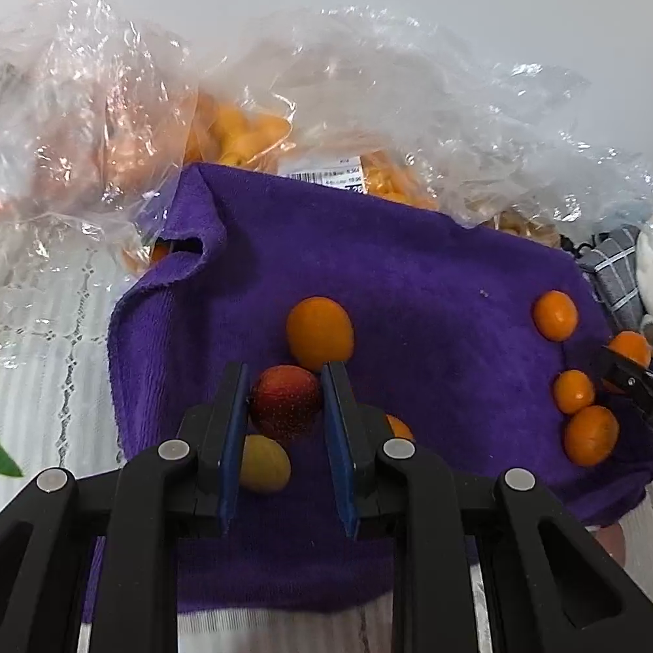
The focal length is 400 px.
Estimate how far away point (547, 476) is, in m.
0.186
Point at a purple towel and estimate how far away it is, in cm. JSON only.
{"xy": [421, 275], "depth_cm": 26.3}
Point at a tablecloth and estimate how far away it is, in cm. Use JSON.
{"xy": [23, 400], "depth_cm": 14.4}
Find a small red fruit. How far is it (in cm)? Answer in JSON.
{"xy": [285, 402], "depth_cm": 10.9}
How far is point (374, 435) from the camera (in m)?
0.083
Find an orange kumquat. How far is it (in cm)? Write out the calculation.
Location: (320, 332)
Endpoints: (288, 343), (350, 322)
Size in the image = √((350 - 288)² + (343 - 322)²) = 65 px
Actual size ≈ 3.1 cm
Depth = focal length × actual size / size in the image = 400 × 3.1 / 65 = 19.1 cm
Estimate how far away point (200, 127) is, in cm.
23.4
